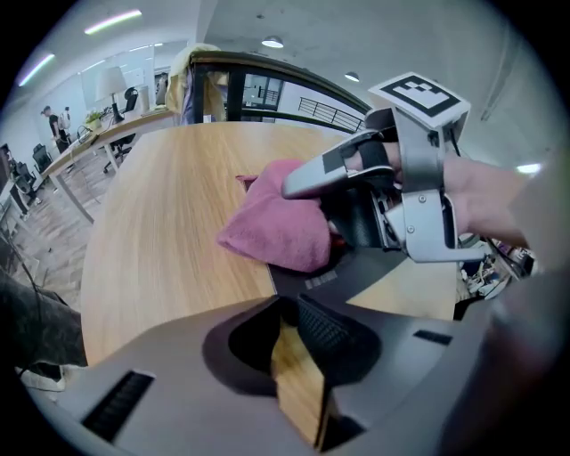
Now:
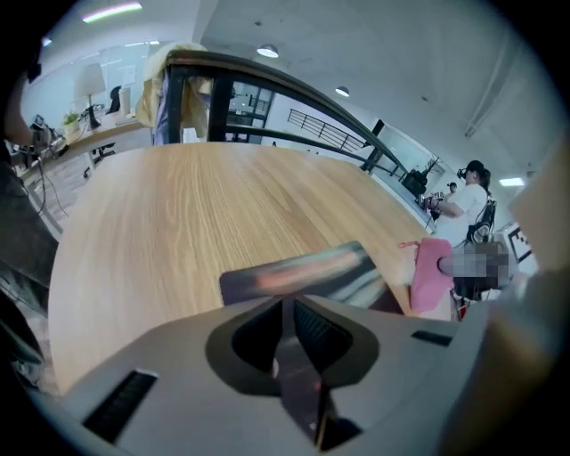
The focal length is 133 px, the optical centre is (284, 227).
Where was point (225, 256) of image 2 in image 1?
[246, 170]
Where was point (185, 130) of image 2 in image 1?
[205, 117]
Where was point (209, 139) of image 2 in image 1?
[228, 122]
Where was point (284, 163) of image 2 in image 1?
[290, 134]
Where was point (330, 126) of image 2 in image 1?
[342, 112]
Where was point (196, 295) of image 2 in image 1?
[226, 184]
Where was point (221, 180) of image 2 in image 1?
[242, 140]
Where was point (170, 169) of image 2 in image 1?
[204, 136]
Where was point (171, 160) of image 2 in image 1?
[203, 131]
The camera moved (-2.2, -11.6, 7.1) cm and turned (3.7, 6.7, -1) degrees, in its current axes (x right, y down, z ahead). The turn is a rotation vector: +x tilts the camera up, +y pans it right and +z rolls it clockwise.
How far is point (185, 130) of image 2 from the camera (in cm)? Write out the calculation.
Match in image 1: (205, 117)
Lens distortion: too large to triangulate
Depth ~ 39.9 cm
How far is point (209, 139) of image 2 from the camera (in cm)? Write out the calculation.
Match in image 1: (228, 122)
Lens distortion: too large to triangulate
Depth ~ 39.1 cm
